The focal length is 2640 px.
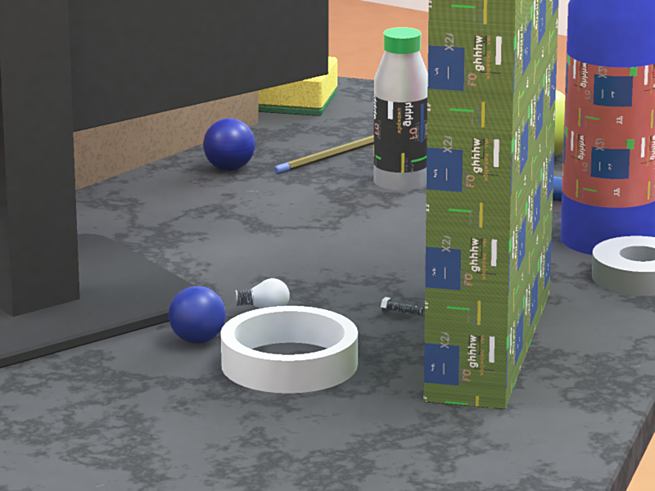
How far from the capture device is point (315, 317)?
1.837 metres

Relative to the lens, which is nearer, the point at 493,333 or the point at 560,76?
the point at 493,333

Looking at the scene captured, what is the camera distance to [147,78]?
1.907 metres

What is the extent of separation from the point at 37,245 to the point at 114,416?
18.0cm

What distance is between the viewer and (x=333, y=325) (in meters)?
1.827

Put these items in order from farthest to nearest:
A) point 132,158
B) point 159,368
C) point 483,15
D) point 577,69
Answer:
point 132,158
point 577,69
point 159,368
point 483,15

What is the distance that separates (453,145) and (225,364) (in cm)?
23.5

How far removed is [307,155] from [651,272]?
0.397m

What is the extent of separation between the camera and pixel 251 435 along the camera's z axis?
1.709m

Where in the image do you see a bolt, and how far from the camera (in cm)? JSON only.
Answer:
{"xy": [399, 307], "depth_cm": 189.2}

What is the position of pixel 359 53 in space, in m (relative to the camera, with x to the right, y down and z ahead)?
(0.057, -0.345, 4.758)

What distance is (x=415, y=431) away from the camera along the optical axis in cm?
171.4

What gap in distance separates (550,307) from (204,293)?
10.14 inches

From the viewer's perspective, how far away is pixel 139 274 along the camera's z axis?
194.0 centimetres

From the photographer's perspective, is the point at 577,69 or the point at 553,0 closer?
the point at 553,0

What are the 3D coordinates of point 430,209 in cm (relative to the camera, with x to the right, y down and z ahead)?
(6.6, -2.3, 170.5)

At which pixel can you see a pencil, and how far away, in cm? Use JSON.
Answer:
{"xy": [324, 155], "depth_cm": 219.8}

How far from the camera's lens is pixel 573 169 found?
6.528ft

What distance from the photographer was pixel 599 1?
1.934m
